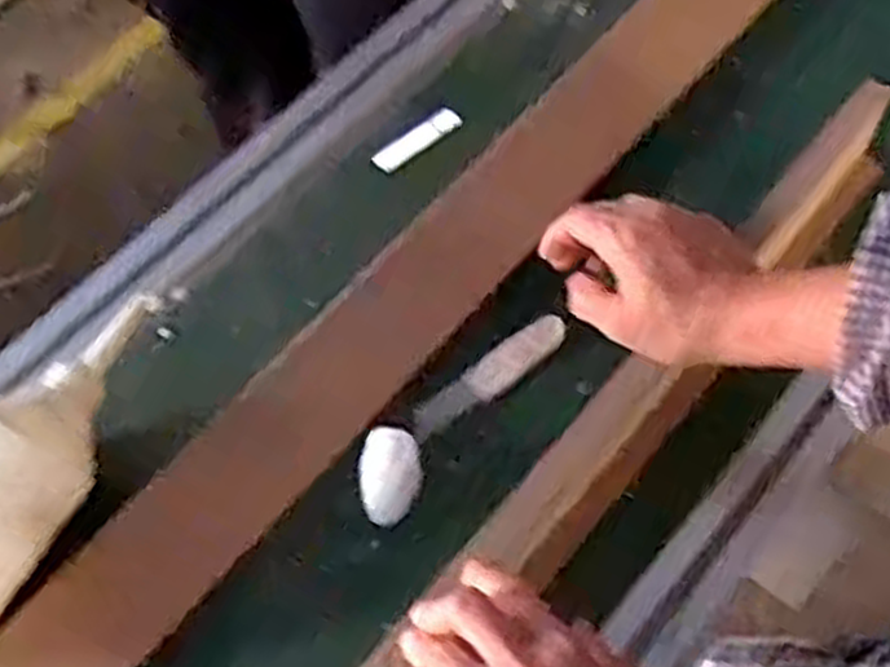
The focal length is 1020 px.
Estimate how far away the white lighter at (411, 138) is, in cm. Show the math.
Edges: (376, 168), (458, 114)
True span across the view ≈ 6.2 cm
Span in the image = sqrt((458 - 376)^2 + (168 - 114)^2) = 98 px
Depth = focal length * true span / span in the image = 1020 * 6.2 / 98 = 64.5 cm
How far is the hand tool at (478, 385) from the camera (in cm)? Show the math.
Edges: (557, 314), (368, 521)
True span across the view ≈ 14.9 cm
Span in the image = sqrt((557 - 368)^2 + (521 - 314)^2) = 280 px
Depth = focal length * true span / span in the image = 1020 * 14.9 / 280 = 54.3 cm
